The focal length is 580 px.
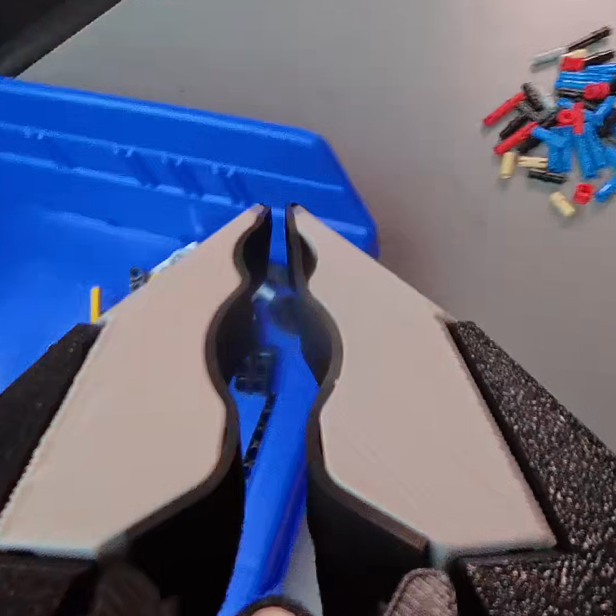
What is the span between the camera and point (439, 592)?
6.1 cm

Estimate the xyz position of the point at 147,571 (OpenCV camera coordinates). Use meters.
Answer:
(-0.018, 0.029, 0.066)

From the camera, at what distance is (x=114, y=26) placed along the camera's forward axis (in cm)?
36.3

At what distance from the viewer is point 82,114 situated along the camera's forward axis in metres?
0.220

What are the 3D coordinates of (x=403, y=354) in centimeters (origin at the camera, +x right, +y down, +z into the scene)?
(1.5, 0.6, 9.1)

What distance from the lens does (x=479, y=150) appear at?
0.285 meters

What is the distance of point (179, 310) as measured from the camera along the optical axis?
0.098 metres

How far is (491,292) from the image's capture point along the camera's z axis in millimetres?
263

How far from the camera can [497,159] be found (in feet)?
0.925

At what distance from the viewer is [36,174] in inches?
11.16

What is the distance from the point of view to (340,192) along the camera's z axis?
206 millimetres
